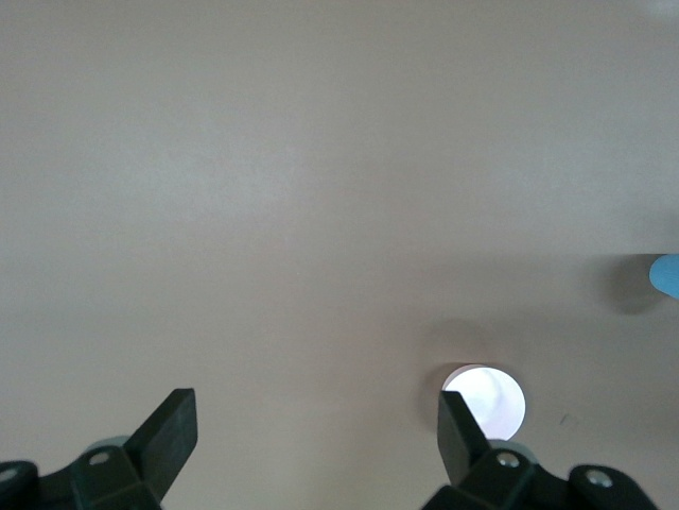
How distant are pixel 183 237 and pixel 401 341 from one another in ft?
1.170

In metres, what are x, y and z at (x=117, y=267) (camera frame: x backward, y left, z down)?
(-0.611, 0.337, 0.011)

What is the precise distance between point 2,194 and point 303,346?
1.640 ft

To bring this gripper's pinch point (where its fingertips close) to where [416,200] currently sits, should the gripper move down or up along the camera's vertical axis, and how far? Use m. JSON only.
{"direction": "up", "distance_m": 0.147}

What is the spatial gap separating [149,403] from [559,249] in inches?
25.91

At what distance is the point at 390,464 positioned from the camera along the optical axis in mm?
632

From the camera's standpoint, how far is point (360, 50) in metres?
0.566

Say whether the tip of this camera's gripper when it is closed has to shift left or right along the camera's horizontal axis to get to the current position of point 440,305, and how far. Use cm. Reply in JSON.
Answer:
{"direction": "right", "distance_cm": 15.4}

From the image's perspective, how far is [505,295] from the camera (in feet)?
1.961

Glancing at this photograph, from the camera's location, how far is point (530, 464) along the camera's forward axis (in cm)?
10.4

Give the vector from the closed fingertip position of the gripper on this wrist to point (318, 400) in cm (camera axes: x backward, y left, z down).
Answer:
(-46.0, 2.6, 15.1)

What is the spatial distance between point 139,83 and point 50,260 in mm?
295

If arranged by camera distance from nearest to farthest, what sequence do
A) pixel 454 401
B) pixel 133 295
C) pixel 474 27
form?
1. pixel 454 401
2. pixel 474 27
3. pixel 133 295

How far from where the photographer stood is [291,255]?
0.600 meters

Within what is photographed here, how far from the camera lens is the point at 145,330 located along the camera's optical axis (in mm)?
620

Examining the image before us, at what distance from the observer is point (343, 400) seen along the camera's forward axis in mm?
623

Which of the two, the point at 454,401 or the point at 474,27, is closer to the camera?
the point at 454,401

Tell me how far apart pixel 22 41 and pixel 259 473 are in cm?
72.0

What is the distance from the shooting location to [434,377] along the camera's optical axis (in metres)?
0.615

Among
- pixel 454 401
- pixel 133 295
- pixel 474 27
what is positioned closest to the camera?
pixel 454 401

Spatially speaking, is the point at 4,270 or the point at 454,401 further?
the point at 4,270

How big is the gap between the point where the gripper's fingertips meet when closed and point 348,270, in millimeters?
439

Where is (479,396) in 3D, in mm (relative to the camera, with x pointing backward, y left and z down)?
(-616, -205, 206)

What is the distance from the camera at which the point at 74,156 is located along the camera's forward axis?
0.594 meters

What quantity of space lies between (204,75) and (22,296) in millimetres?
432

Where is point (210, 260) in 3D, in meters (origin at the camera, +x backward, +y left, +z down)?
(-0.605, 0.195, 0.002)

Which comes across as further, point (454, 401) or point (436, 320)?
point (436, 320)
